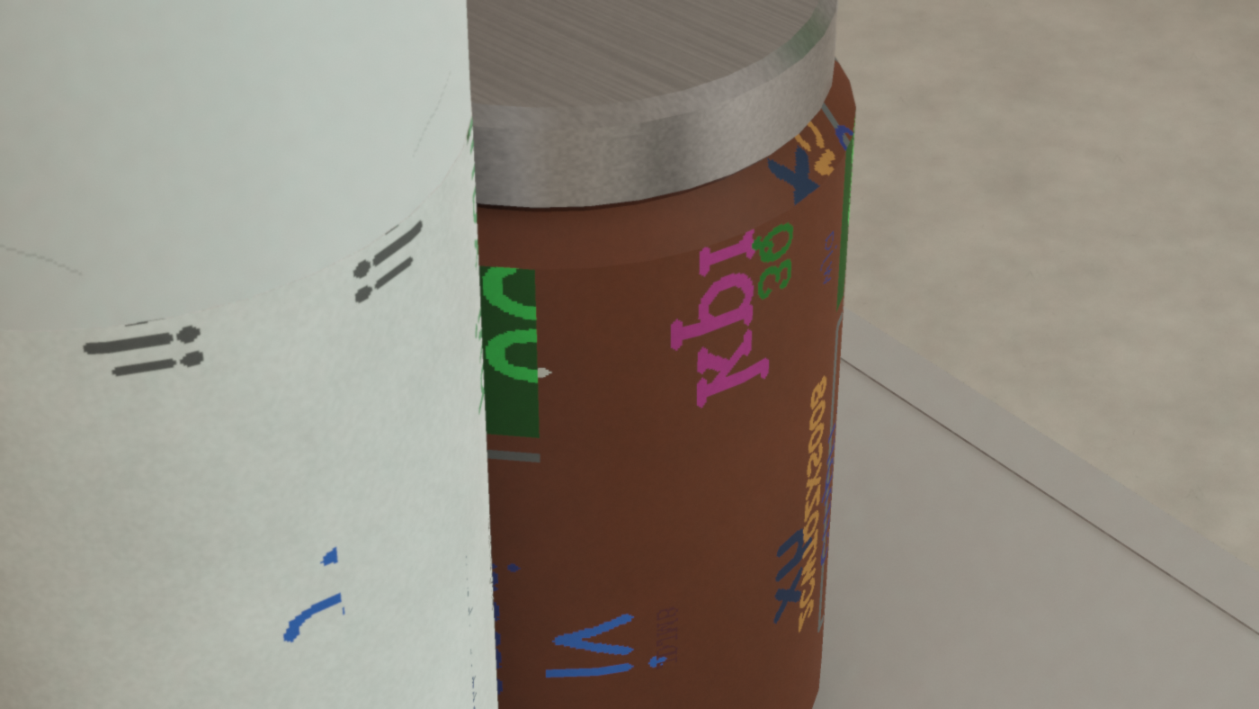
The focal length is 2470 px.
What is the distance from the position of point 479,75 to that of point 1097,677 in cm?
16.2

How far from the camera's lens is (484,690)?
291mm

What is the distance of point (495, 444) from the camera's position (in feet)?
1.06

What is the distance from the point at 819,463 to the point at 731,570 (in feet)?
0.07

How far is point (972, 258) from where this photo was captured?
1556 millimetres

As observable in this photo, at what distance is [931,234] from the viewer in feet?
5.18

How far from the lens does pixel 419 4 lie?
0.753 ft

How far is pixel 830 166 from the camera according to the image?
324 millimetres

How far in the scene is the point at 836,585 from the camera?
421mm

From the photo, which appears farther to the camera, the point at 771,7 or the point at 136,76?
the point at 771,7

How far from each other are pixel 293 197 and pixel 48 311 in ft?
0.08

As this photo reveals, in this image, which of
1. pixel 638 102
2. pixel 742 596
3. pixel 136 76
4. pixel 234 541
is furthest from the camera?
pixel 742 596

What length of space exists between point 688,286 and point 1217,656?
0.14 m

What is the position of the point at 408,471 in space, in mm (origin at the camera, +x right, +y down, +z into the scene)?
(-23, 12, 255)

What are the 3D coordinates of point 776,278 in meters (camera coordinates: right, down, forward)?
(0.019, -0.010, 0.321)

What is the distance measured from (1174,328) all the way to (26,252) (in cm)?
133.2

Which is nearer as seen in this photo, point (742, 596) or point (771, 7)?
point (771, 7)

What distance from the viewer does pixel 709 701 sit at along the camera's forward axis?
1.173ft

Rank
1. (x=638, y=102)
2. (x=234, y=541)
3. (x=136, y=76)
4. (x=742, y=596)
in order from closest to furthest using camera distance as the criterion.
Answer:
(x=136, y=76) < (x=234, y=541) < (x=638, y=102) < (x=742, y=596)

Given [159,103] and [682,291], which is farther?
[682,291]

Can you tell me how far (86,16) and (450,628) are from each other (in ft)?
0.31

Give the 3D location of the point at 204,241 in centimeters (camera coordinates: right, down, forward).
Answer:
(-3.8, -1.0, 22.2)

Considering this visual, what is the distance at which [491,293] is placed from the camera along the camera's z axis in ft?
1.01
